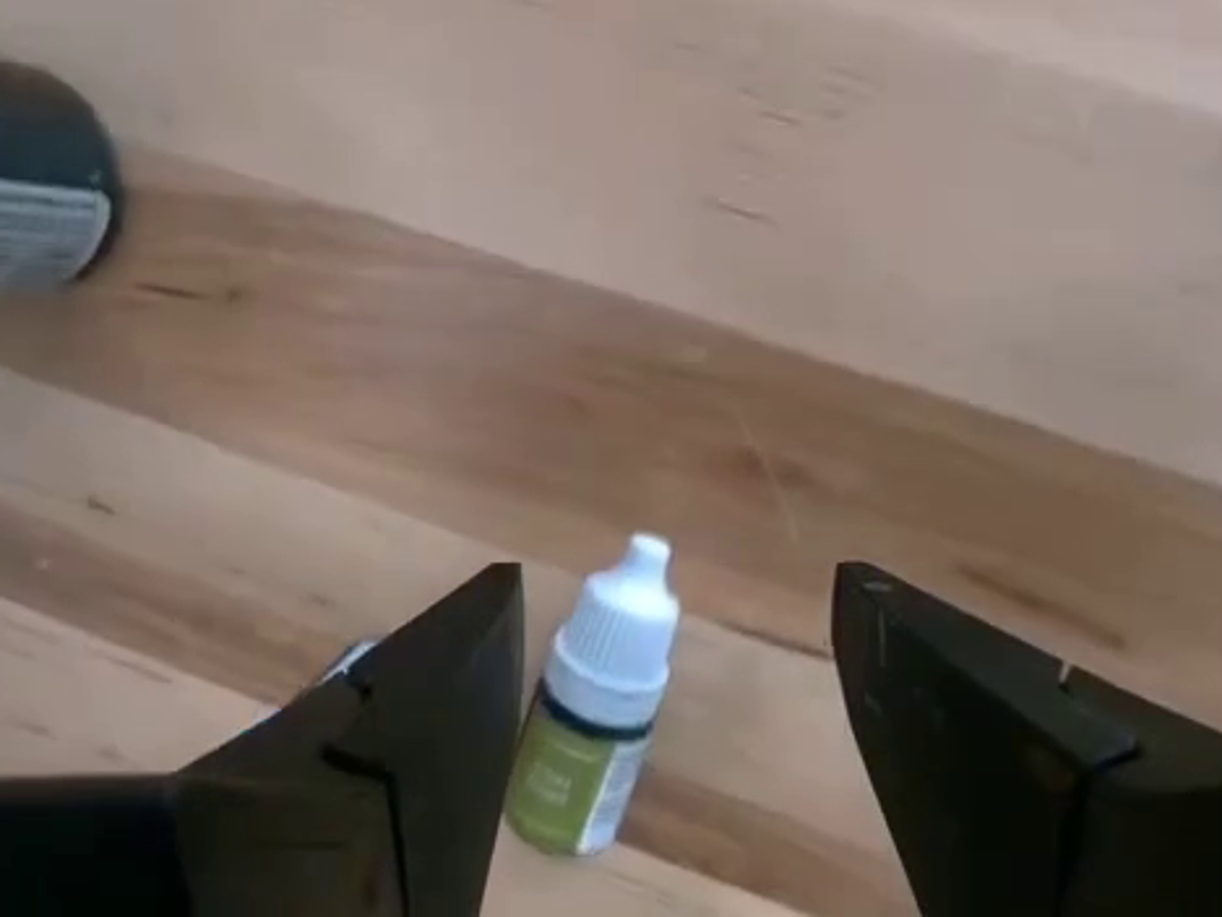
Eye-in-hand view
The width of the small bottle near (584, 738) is 17 mm.
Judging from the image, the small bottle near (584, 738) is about 49 mm long.
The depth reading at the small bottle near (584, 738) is 120 mm.
